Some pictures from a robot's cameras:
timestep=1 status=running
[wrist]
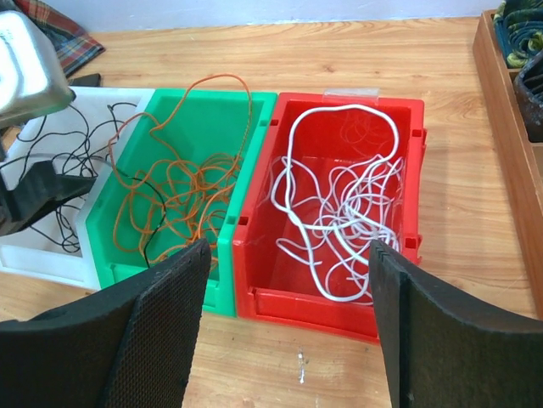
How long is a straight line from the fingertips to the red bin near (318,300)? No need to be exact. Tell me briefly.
About 12cm straight-line.
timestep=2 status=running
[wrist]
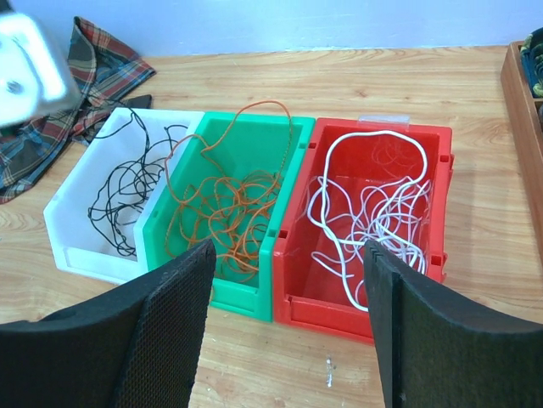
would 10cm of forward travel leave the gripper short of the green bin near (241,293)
no
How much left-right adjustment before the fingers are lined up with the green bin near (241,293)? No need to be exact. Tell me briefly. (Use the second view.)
Close to 5cm to the left.
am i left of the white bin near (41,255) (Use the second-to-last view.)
no
